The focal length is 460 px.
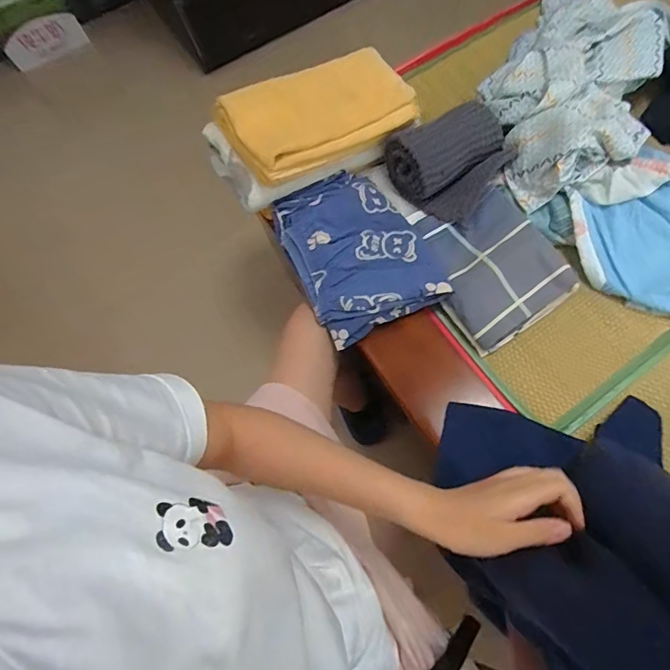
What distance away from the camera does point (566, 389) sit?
671 mm

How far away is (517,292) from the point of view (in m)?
0.685

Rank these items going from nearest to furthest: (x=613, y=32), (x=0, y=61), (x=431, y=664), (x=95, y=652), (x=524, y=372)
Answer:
(x=95, y=652), (x=431, y=664), (x=524, y=372), (x=613, y=32), (x=0, y=61)

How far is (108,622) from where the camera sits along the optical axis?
21.7cm

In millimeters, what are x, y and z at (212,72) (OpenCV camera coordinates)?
(-402, -900, 1623)

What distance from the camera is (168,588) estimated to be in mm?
245

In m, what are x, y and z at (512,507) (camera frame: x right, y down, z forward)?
(0.141, 0.135, 0.347)

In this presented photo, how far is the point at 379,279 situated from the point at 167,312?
65.53 inches

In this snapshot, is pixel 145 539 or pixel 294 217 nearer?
pixel 145 539

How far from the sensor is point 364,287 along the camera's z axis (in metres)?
0.683

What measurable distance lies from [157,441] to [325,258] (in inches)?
17.87

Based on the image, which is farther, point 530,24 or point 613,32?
point 530,24

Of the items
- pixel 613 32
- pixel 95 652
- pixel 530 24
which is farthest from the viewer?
pixel 530 24

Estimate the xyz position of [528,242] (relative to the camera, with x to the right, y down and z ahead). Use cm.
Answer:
(31.1, -14.8, 69.0)

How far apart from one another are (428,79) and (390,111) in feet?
0.912

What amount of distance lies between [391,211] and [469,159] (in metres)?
0.158

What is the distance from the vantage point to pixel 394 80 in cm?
75.1

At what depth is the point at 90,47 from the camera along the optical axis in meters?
1.659

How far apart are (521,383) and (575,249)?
260mm

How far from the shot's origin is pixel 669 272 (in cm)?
67.5

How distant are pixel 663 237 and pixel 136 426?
2.612ft

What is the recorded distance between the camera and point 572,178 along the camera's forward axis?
701 mm

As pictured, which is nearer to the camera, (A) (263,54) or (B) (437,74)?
(B) (437,74)
